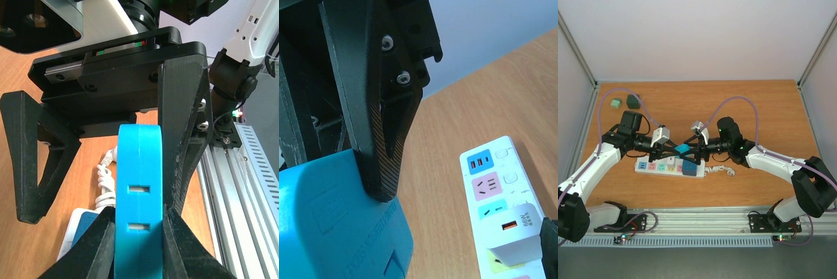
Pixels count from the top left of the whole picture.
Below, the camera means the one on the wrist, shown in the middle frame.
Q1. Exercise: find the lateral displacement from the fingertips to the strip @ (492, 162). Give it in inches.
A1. 2.6 to the right

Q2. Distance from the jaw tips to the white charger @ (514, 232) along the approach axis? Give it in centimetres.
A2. 7.5

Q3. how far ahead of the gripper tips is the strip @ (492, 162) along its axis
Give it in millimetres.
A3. 210

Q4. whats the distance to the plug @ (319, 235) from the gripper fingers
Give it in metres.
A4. 0.053

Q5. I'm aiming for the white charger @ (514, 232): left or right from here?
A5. right

